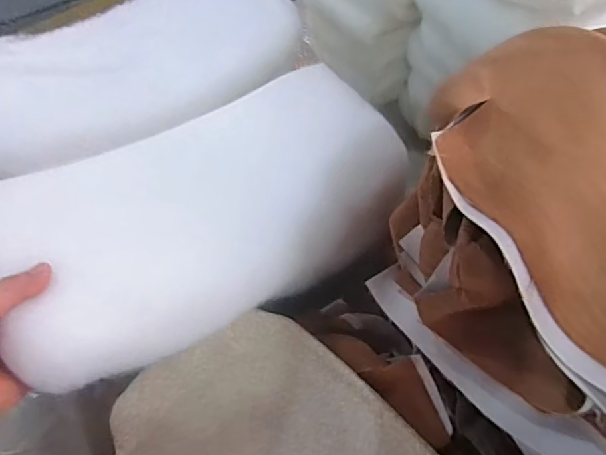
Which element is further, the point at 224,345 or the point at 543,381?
the point at 224,345

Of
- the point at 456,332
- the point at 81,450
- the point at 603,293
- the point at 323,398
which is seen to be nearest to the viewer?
the point at 603,293

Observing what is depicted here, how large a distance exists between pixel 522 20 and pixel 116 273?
49.9 cm

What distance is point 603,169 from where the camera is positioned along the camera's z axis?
441 millimetres

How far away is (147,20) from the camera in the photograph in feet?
2.37

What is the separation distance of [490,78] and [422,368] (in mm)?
295

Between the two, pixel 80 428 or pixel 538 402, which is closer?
pixel 538 402

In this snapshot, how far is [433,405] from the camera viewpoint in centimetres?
53.5

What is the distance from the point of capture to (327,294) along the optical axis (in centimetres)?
57.1

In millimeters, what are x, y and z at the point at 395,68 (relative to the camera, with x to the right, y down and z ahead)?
(144, -250, 812)

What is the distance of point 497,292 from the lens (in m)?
0.41

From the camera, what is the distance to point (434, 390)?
0.54m

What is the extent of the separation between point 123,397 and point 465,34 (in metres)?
0.56

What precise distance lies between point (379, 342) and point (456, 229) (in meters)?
0.19

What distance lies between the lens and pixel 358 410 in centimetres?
51.5

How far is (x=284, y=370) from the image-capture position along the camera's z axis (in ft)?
1.72

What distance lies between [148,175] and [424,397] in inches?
14.36

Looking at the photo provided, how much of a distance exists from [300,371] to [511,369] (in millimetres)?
200

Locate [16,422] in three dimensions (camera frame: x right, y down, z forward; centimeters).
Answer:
(-35.1, 23.8, 62.4)

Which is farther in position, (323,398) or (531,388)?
(323,398)

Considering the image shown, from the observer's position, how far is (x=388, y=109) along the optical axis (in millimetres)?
870

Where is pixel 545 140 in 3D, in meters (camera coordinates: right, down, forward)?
(0.203, -0.073, 0.435)

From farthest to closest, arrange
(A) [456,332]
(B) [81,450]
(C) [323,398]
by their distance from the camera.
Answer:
(B) [81,450] > (C) [323,398] > (A) [456,332]
